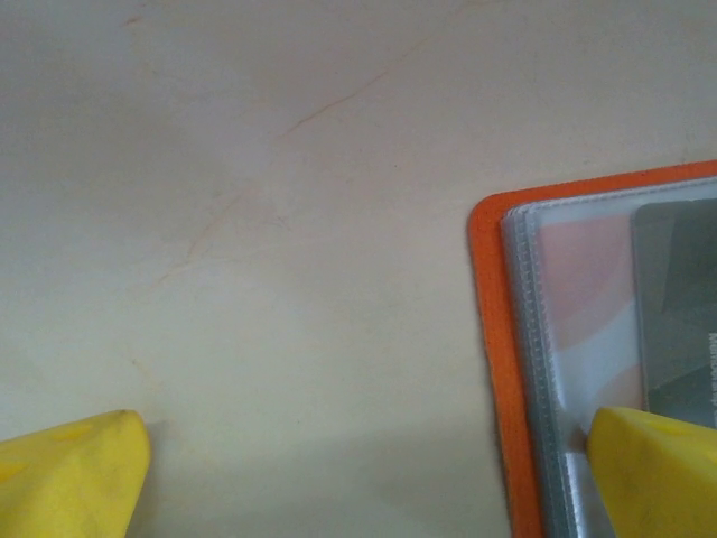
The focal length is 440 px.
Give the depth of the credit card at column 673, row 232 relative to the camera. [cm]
10.2
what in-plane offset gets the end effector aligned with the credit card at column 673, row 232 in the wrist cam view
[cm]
right by 7.2 / up by 3.5
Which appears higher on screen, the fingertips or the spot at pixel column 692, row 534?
the fingertips
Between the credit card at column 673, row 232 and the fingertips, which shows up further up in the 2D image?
the credit card at column 673, row 232
